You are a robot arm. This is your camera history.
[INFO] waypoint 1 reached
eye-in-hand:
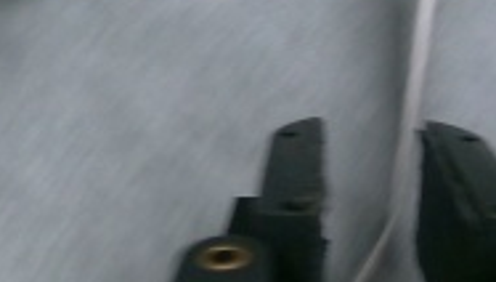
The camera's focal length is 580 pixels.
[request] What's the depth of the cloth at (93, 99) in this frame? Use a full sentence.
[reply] By my estimate, the cloth at (93, 99) is 6.7 in from the camera.
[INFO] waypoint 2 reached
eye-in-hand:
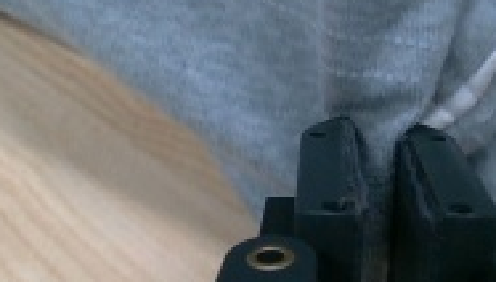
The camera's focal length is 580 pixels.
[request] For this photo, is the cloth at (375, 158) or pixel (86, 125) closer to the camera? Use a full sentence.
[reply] From the camera's viewpoint, the closer of the cloth at (375, 158) and pixel (86, 125) is the cloth at (375, 158).
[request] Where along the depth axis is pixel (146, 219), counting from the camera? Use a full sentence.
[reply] The image puts pixel (146, 219) at a depth of 5.4 in.
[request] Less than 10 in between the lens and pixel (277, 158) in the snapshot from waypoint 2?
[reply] Yes
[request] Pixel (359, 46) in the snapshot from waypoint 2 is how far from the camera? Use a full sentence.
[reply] The distance from the camera to pixel (359, 46) in the snapshot from waypoint 2 is 4.7 in.
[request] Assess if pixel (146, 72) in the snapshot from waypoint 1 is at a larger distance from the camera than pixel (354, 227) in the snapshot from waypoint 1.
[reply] Yes
